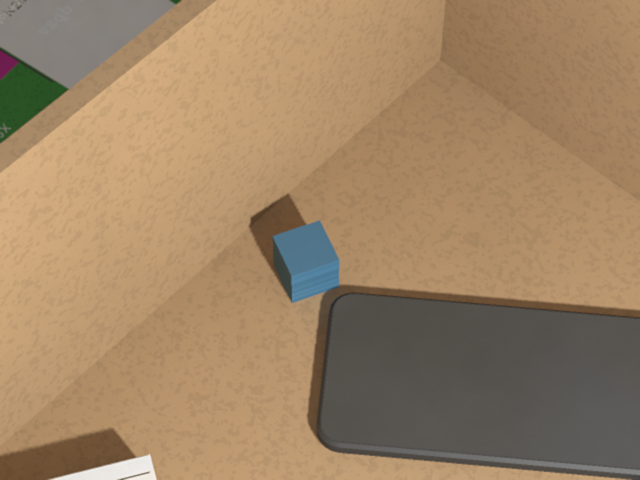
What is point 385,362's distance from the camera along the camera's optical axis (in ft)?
2.654

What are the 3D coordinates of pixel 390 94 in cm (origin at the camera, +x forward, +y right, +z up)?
(88.9, 3.3, 6.8)

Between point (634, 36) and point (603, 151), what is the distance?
84 millimetres

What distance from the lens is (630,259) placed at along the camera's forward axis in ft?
2.782

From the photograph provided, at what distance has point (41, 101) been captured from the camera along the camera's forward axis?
172.3cm

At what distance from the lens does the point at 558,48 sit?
833mm

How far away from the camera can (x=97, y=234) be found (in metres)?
0.750

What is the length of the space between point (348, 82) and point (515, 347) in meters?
0.140

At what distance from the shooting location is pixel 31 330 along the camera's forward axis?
0.756 m

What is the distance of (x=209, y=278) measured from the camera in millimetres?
841

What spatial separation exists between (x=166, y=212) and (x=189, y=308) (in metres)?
0.064

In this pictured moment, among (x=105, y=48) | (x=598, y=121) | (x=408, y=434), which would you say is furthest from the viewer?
(x=105, y=48)

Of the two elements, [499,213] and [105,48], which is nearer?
[499,213]

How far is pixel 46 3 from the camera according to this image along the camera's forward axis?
5.862ft

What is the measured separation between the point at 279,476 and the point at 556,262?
0.531 feet

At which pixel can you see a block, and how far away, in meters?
[306,261], 0.820 meters

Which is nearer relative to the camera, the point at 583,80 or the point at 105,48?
the point at 583,80

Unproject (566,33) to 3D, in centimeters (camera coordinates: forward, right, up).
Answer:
(82.2, 10.7, 9.0)
